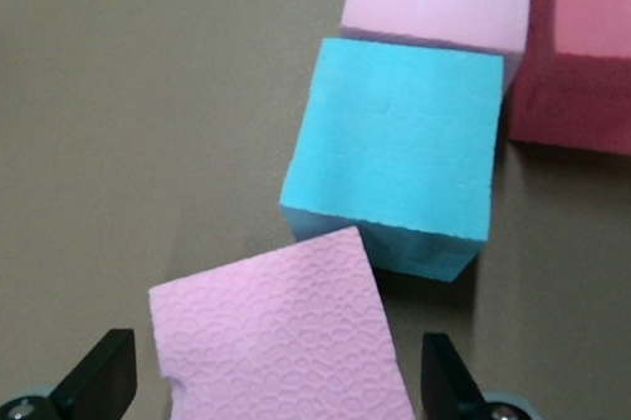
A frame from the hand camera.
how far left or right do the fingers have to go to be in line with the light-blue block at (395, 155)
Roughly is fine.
From here, 4cm to the right.
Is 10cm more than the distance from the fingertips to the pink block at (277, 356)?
Yes
